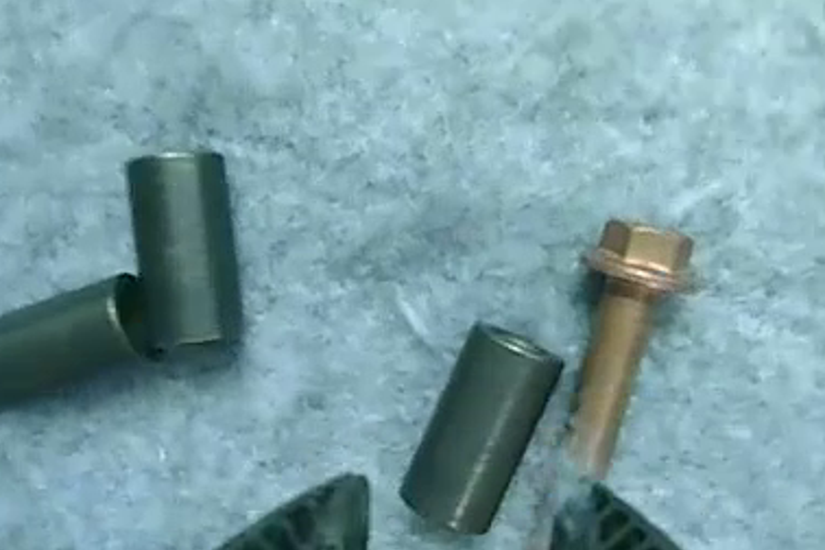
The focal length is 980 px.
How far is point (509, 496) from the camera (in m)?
0.183
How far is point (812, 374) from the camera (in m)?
0.174
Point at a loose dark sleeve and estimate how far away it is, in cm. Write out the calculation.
Location: (481, 428)
Endpoints: (435, 526), (523, 336)
Size in the image = √((523 - 435)² + (526 - 336)²) = 209 px
Physical size ≈ 3.6 cm
Depth = focal length × physical size / size in the image = 980 × 3.6 / 209 = 16.9 cm
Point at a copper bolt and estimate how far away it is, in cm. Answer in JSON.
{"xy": [627, 337], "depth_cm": 16.8}
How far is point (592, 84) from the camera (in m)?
0.177
